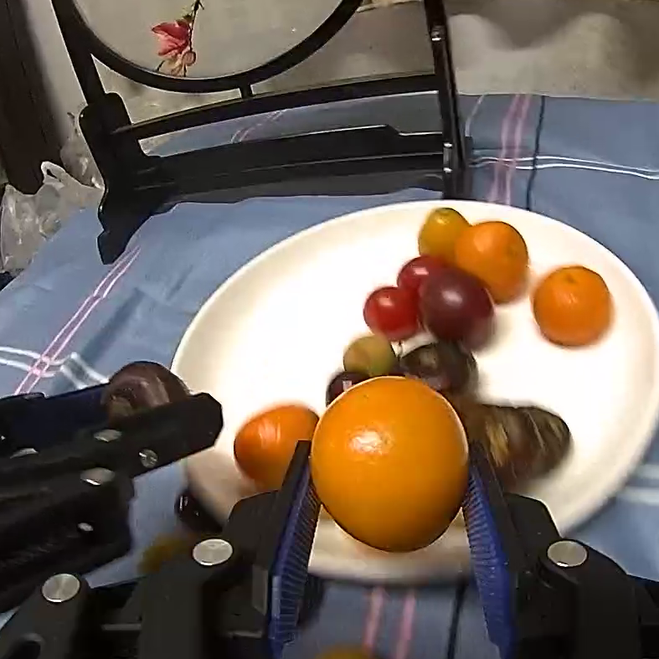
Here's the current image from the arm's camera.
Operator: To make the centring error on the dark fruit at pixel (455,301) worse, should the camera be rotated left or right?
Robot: left
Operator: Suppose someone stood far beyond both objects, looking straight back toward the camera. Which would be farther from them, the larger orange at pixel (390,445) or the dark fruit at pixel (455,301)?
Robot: the larger orange
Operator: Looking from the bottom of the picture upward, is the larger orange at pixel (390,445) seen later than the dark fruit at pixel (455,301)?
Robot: no
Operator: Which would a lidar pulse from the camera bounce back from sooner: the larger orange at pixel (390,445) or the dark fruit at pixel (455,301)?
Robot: the larger orange
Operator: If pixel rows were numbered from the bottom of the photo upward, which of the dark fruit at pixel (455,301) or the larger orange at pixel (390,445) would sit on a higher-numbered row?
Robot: the dark fruit
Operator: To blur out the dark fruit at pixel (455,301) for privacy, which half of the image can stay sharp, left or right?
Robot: left
